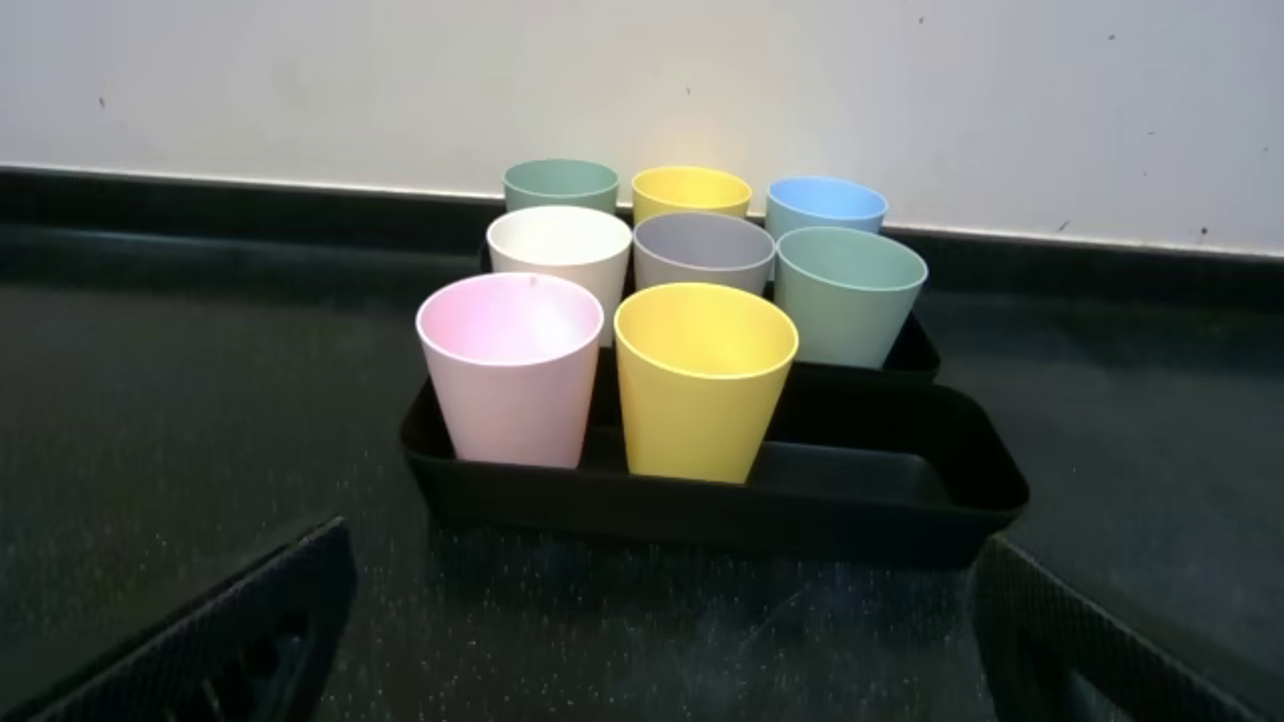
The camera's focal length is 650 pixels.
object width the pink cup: 6.5 cm.
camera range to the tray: 25.8 cm.
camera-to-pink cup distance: 24.1 cm.
